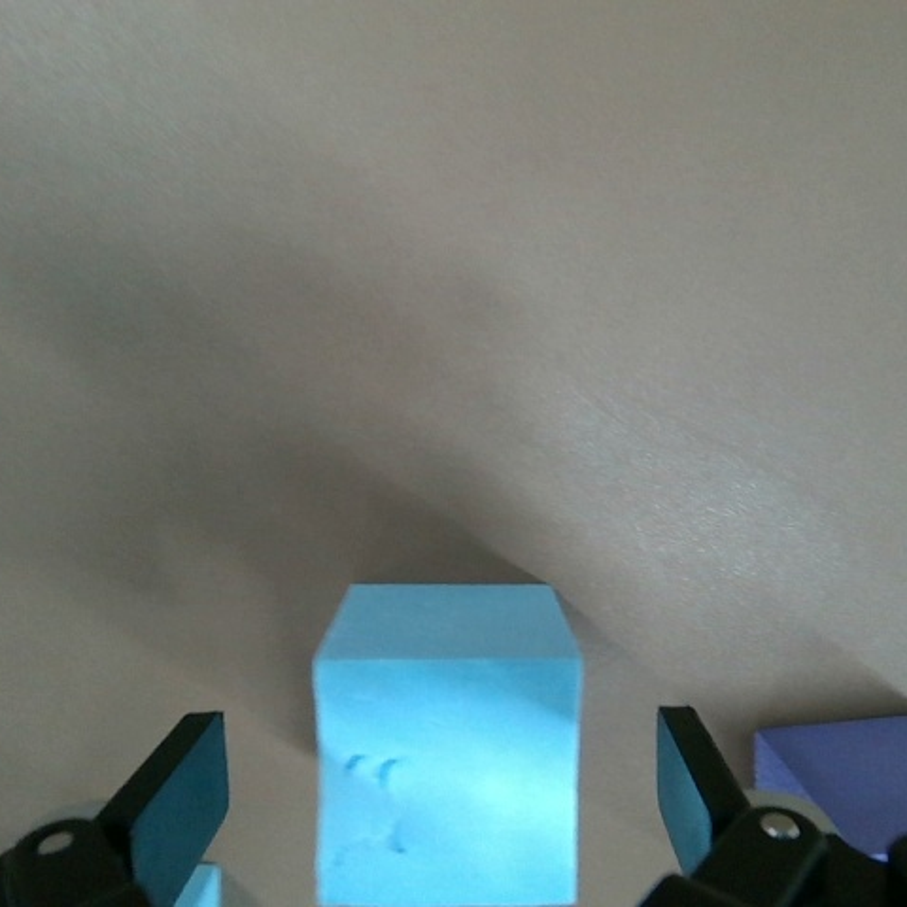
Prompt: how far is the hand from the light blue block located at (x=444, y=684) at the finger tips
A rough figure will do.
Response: Around 1 cm, I'd say.

